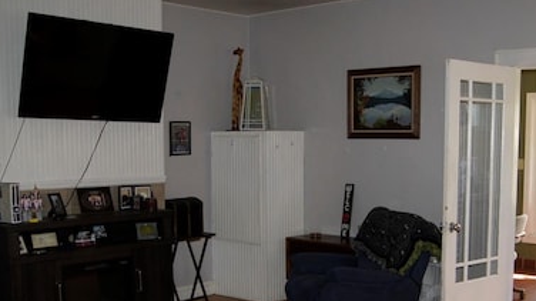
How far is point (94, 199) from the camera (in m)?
5.504
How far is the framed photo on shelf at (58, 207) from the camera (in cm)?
522.7
